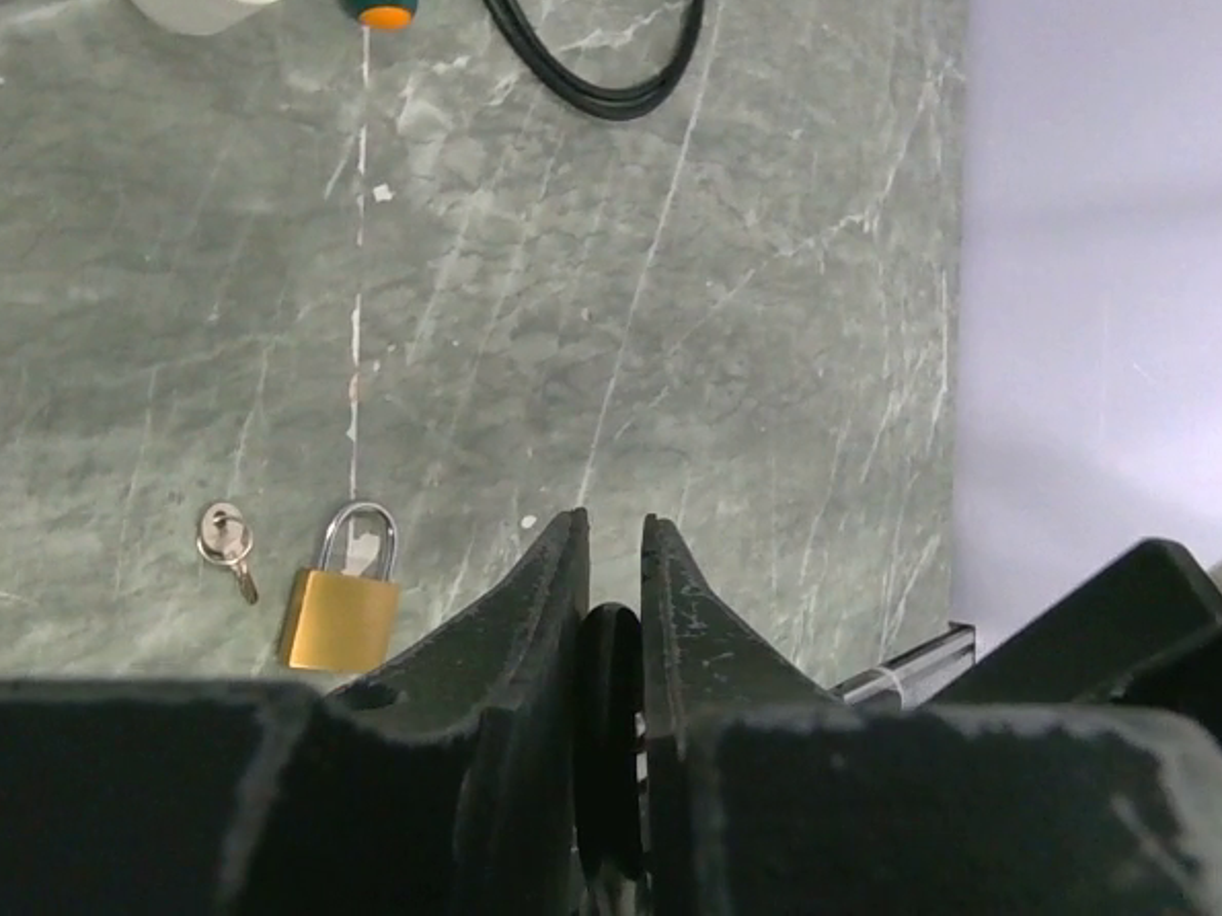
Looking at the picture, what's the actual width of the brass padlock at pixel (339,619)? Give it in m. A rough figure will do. Approximately 0.03 m.
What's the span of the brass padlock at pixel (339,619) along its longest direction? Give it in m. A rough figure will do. Approximately 0.06 m.
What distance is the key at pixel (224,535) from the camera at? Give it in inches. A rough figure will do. Approximately 11 in.
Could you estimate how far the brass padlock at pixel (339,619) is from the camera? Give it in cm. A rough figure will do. Approximately 29 cm.
